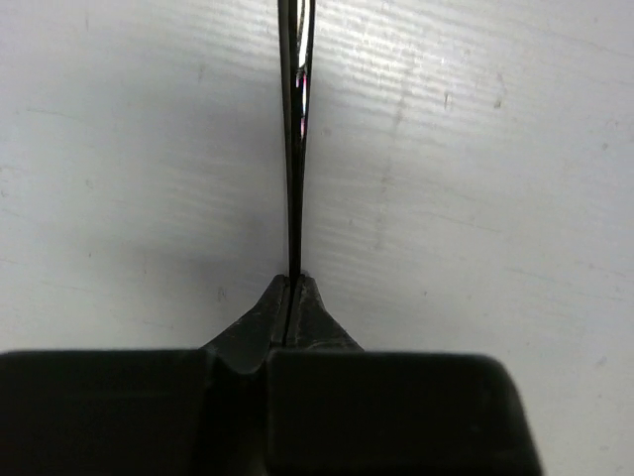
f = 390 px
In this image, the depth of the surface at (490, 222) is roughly 5.6 inches.
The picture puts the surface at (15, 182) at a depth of 5.1 inches.
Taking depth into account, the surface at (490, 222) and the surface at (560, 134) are 1.4 inches apart.
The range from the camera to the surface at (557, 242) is 5.8 inches.
